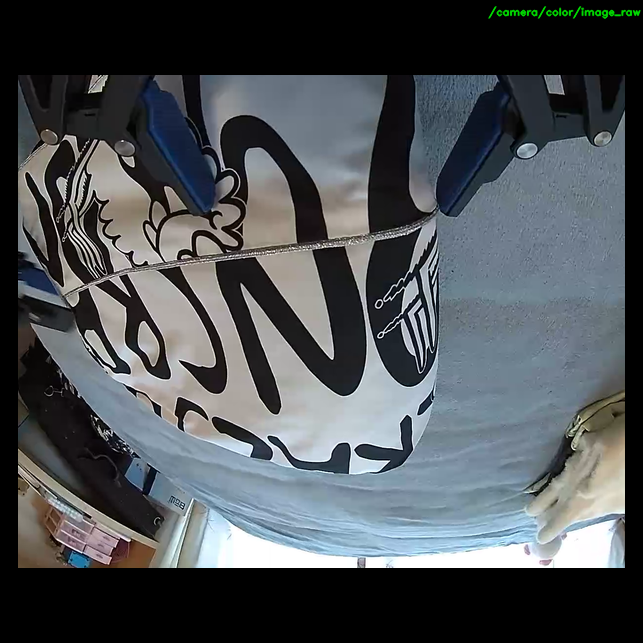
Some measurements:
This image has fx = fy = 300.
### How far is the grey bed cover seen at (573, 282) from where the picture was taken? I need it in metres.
The distance between the lens and the grey bed cover seen at (573, 282) is 0.152 m.

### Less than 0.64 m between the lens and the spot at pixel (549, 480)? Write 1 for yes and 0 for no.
1

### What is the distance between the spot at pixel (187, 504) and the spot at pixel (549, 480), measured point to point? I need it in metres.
The segment joining the spot at pixel (187, 504) and the spot at pixel (549, 480) has a length of 1.393 m.

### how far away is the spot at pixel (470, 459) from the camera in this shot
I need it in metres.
Relative to the camera, the spot at pixel (470, 459) sits at a depth of 0.311 m.

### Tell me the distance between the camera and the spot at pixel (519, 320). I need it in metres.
Along the camera's viewing axis, the spot at pixel (519, 320) is 0.180 m out.

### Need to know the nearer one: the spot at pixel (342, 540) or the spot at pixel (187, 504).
Looking at the spot at pixel (342, 540) and the spot at pixel (187, 504), the camera sits closer to the spot at pixel (342, 540).

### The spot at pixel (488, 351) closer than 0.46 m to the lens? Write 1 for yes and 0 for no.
1

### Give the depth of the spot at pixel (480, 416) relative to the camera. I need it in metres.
The range from the camera to the spot at pixel (480, 416) is 0.254 m.

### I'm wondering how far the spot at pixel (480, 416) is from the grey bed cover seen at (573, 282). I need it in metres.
The Euclidean distance from the grey bed cover seen at (573, 282) to the spot at pixel (480, 416) measures 0.157 m.

